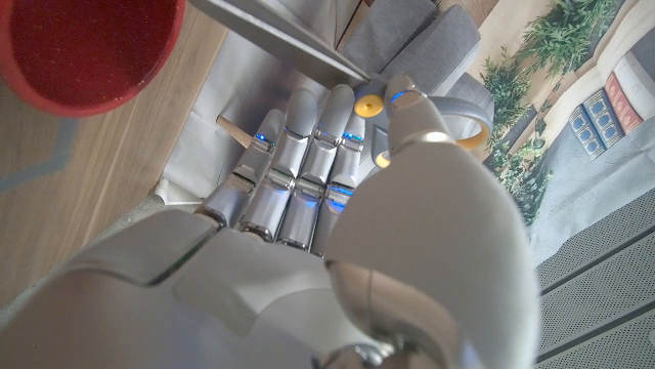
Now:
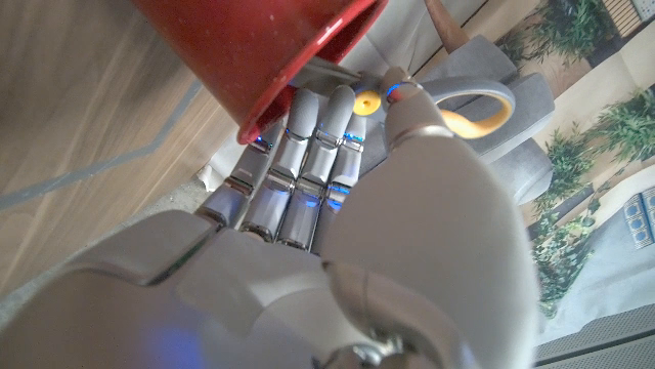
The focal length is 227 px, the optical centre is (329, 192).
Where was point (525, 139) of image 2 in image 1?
[460, 75]
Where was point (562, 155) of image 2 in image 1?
[498, 83]
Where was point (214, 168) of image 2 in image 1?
[172, 181]
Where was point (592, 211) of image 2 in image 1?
[539, 132]
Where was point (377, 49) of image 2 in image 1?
[299, 18]
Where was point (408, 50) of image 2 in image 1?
[330, 12]
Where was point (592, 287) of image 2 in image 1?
[559, 207]
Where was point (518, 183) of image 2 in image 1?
[464, 122]
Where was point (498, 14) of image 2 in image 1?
out of view
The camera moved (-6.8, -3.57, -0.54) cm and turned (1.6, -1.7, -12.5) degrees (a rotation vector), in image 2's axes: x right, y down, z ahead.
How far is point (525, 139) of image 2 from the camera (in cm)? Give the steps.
In image 1: (460, 75)
Lens distortion: small, but non-square pixels can throw off triangulation
Depth ≈ 38.8 cm
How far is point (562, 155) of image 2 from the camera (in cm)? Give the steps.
In image 1: (498, 83)
Lens distortion: small, but non-square pixels can throw off triangulation
Depth ≈ 39.1 cm
